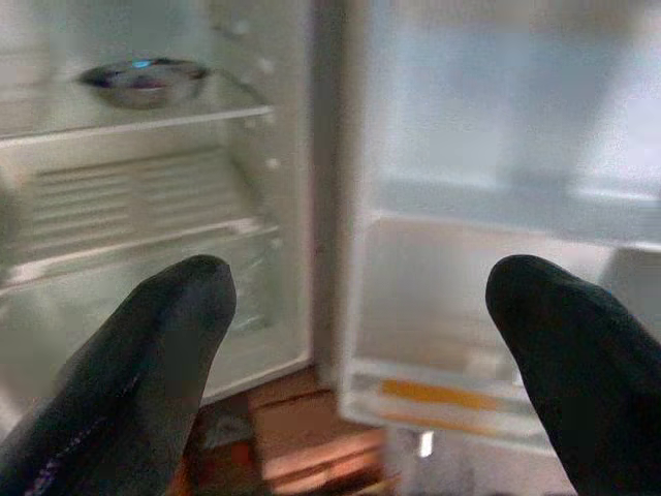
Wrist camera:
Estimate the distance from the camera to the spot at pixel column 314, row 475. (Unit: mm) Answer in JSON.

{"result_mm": 725}

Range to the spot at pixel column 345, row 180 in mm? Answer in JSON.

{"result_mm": 378}

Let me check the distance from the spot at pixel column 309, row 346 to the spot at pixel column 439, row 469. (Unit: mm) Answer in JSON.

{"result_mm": 408}

